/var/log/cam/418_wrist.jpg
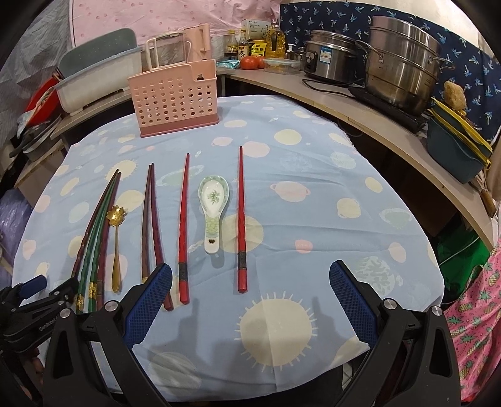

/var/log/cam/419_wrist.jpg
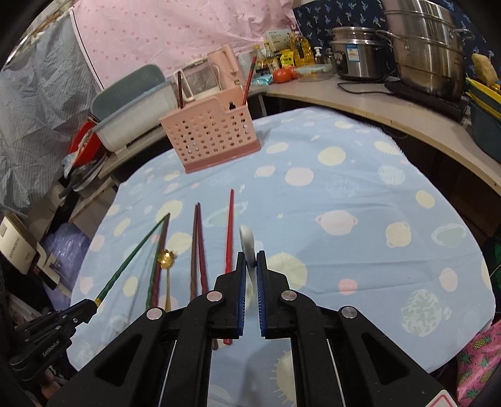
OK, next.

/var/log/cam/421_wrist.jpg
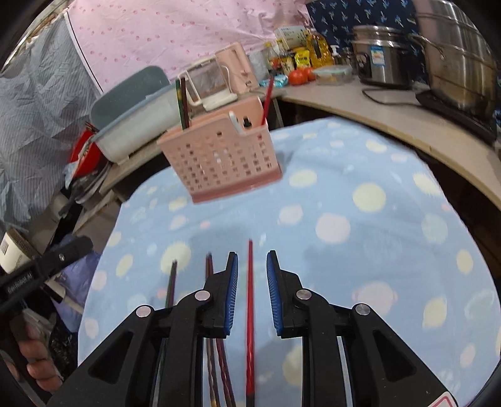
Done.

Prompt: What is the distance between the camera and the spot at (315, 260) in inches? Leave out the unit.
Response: 8.6

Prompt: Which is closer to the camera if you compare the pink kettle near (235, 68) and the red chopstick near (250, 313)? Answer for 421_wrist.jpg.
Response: red chopstick

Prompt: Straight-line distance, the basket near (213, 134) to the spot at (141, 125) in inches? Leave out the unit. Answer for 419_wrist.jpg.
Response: 21.0

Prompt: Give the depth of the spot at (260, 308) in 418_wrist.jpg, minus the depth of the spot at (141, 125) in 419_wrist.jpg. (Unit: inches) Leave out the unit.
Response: -20.5

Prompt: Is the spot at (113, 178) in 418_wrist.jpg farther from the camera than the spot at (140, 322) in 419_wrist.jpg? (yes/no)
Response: yes

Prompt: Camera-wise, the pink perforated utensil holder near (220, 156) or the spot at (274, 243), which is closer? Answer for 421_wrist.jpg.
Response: spot at (274, 243)

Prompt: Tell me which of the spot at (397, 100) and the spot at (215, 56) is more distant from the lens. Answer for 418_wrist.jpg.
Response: spot at (215, 56)

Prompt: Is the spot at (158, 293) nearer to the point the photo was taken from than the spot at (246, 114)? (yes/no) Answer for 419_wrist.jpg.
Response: yes

